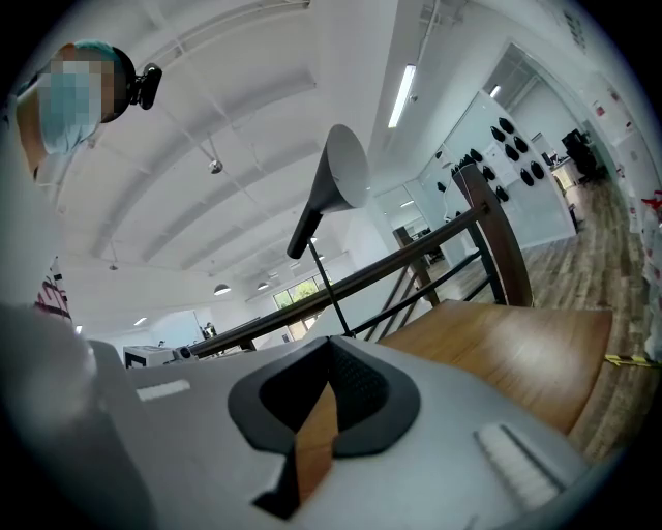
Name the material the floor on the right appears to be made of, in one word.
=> Wood
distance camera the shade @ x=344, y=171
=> Around 0.26 metres.
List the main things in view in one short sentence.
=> A wooden chair, a grey cone on a thin stem, a person in a face mask, ceiling lights, and dark objects on a white wall are in view.
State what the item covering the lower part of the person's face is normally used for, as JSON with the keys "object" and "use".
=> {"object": "face mask", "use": "covering the nose and mouth to limit the spread of germs"}
